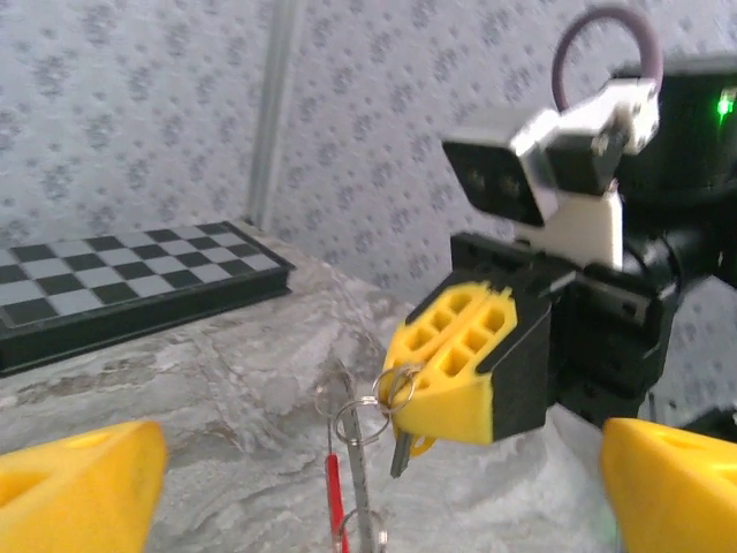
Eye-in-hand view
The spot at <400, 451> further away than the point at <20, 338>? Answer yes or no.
No.

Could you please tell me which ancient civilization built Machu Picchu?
Machu Picchu was built by the Inca civilization in the 15th century.

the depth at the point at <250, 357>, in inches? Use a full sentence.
The camera sees the point at <250, 357> at a depth of 20.5 inches.

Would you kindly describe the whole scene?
A black robot arm with yellow gripper fingers reaches in from the right toward some linked metal rings, with a thin metal strip and a red item hanging near them. A black and white checkered board sits on the left, and the wall behind has a floral pattern. Blurry yellow gripper fingers also show at the left and right edges.

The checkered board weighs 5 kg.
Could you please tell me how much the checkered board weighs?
5 kg

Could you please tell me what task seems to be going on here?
Handling linked metal rings with a gripper

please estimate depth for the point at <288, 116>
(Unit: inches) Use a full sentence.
The range from the camera to the point at <288, 116> is 33.5 inches.

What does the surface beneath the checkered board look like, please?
Grey and white, marble-patterned

